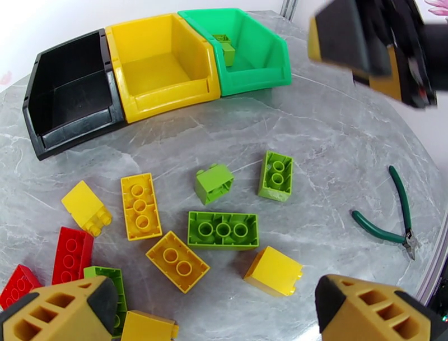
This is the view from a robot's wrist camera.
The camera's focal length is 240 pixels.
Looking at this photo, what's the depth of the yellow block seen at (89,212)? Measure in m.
0.190 meters
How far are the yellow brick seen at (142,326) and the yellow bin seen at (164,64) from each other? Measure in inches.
14.1 inches
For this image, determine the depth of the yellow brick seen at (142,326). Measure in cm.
14.9 centimeters
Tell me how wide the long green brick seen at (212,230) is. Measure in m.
0.035 meters
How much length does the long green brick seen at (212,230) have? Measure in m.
0.065 meters
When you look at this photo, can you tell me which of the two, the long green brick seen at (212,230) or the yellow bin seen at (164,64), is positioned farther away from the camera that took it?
The yellow bin
